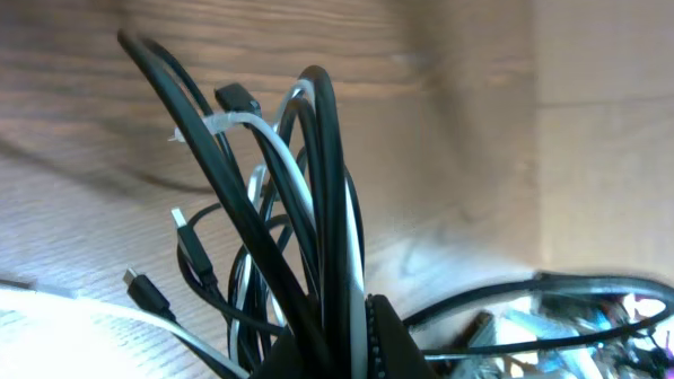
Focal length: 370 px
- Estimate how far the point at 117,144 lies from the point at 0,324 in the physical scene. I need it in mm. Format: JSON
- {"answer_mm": 110}
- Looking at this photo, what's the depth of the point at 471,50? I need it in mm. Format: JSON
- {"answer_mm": 570}
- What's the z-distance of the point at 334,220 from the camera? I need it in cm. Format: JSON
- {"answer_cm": 8}
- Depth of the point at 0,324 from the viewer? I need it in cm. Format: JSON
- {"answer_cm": 19}
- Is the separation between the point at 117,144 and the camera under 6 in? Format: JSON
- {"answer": false}
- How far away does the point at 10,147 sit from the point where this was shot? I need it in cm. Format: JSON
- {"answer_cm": 19}
